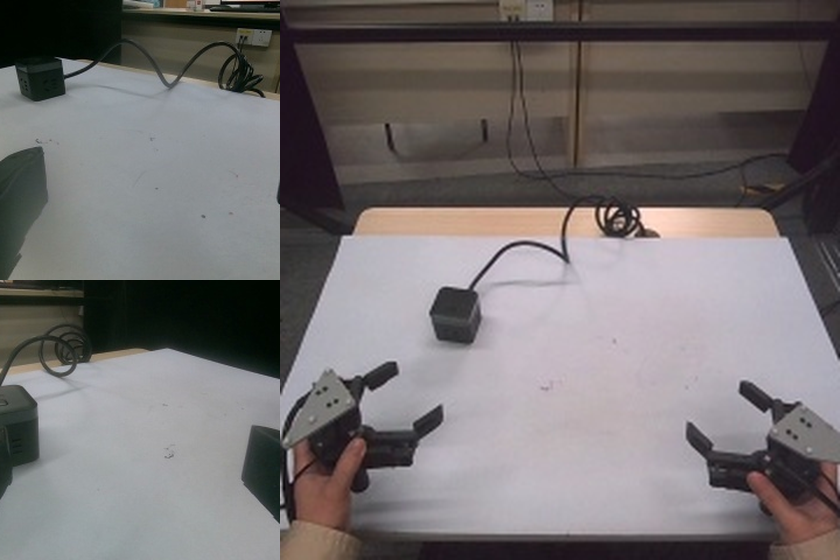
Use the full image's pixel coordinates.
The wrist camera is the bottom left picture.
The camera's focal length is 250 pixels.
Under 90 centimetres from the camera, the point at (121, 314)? No.
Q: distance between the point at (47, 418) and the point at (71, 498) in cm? Around 13.6 centimetres.
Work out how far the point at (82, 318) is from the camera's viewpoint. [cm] Around 177.3 centimetres.
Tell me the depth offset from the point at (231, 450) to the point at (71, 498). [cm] Around -10.8 centimetres.
